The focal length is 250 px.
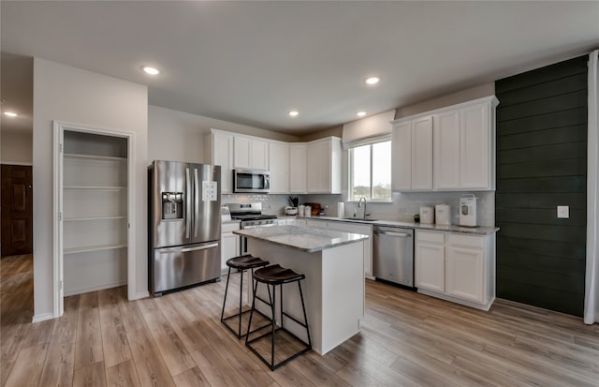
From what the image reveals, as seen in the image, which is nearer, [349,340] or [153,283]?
[349,340]

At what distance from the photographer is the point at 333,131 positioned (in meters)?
5.37

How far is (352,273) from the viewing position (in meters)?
2.38

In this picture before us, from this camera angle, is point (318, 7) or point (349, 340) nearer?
point (318, 7)

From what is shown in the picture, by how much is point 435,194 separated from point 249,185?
316 cm

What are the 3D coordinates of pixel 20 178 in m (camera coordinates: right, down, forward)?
(-6.26, -0.34, 5.62)

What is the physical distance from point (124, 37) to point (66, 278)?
3103mm

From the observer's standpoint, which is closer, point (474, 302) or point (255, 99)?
point (474, 302)

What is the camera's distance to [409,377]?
1824 millimetres

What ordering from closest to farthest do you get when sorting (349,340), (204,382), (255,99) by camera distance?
(204,382), (349,340), (255,99)

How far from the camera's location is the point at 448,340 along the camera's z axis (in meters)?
2.27

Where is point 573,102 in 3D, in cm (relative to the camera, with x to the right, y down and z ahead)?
(295, -98, 270)

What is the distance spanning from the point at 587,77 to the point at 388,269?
307 centimetres

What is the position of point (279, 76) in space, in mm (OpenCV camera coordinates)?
(-245, -1424, 3053)

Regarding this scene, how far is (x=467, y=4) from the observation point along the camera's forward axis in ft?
6.15

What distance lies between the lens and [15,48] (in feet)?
8.00

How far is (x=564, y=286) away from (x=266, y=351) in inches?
128

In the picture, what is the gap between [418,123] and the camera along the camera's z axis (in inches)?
144

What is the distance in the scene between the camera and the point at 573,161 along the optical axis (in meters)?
2.70

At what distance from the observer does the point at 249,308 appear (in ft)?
9.64

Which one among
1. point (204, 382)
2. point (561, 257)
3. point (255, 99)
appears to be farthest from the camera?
point (255, 99)

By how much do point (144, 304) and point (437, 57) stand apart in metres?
4.33

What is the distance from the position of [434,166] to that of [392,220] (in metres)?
1.15
